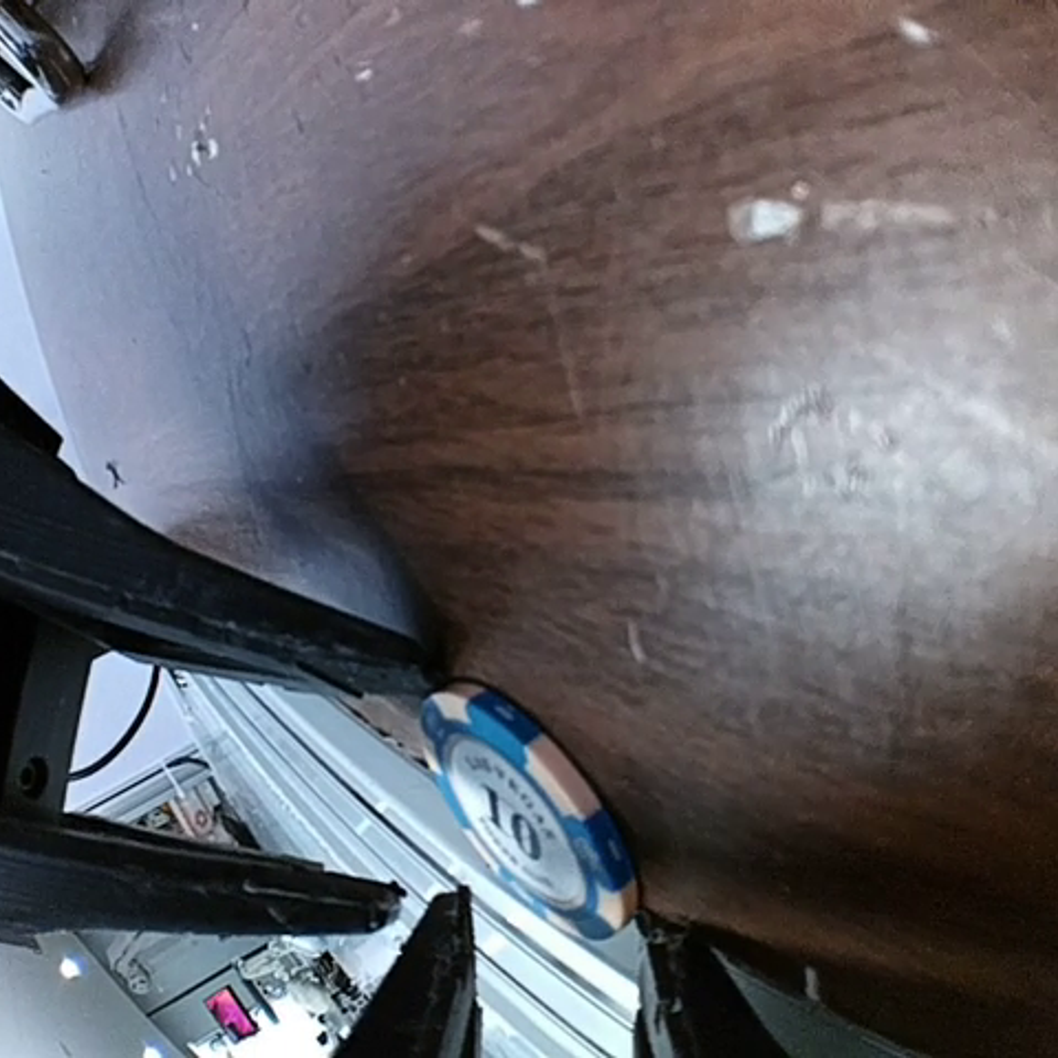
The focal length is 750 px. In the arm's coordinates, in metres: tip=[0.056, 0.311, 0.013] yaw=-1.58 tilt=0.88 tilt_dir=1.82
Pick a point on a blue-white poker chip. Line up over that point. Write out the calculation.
Blue-white poker chip: pixel (521, 799)
Going straight down, the gripper lands at: (561, 920)
Error right in the image ≈ -0.007 m
Error up in the image ≈ 0.022 m
Image right, in the arm's axes = (cos(yaw), sin(yaw)) = (cos(-1.58), sin(-1.58)) = (-0.009, -1.000)
Image up, in the arm's axes = (-sin(yaw), cos(yaw)) = (1.000, -0.009)
Move = error right · image right + error up · image up = -0.007 · (-0.009, -1.000) + 0.022 · (1.000, -0.009) = (0.022, 0.007) m
Target = tip + move = (0.056, 0.311) + (0.022, 0.007) = (0.078, 0.318) m
Length of the move = √(0.022² + 0.007²) = 0.023 m
Lined up to begin with (within 0.02 m)? 0.023 ≥ 0.02, so no
